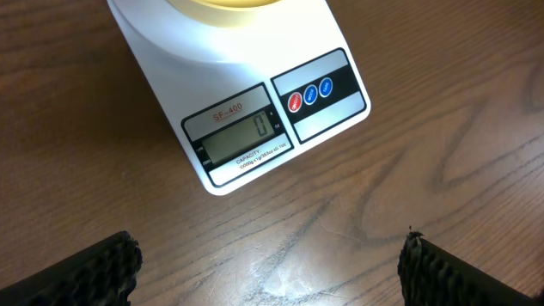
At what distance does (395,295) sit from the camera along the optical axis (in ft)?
0.803

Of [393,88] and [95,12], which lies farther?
[393,88]

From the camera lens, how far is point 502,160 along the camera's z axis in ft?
0.916

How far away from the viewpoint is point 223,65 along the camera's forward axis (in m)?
0.200

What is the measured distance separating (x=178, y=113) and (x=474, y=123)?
279 millimetres

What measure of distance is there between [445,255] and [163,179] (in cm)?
18.6

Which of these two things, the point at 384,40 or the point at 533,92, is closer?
the point at 384,40

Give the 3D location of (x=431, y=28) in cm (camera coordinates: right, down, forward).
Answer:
(15.7, -12.2, 27.1)

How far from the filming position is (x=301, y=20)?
215 millimetres

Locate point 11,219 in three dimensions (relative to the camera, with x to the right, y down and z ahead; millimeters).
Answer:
(-176, 45, 188)

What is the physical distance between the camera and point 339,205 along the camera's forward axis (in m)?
0.239

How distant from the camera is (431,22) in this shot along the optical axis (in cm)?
27.1

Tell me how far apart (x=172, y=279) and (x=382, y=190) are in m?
0.187

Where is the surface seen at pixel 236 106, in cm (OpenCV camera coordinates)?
(-2.6, -3.4, 20.4)

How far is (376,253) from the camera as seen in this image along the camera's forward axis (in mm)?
243

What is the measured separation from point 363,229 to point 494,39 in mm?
243

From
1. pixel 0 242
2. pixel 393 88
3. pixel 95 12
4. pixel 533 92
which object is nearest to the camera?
pixel 0 242

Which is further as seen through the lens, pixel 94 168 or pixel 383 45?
pixel 383 45

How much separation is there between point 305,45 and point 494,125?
217mm

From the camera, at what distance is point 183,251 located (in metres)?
0.209

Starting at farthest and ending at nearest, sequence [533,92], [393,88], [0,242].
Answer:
[533,92]
[393,88]
[0,242]

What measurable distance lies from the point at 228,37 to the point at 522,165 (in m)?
0.318

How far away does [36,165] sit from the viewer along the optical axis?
0.193 m
